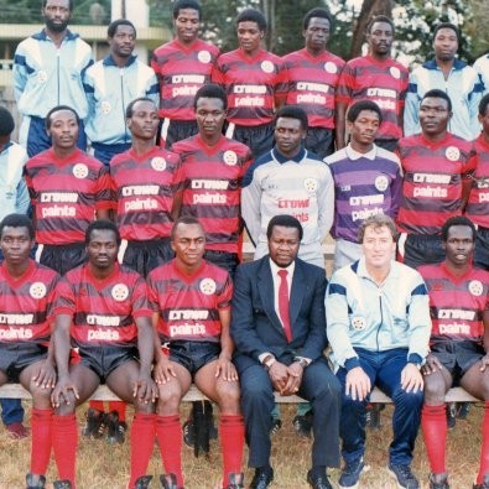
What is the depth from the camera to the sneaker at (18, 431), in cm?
609.4
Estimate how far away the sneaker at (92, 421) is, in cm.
612.1
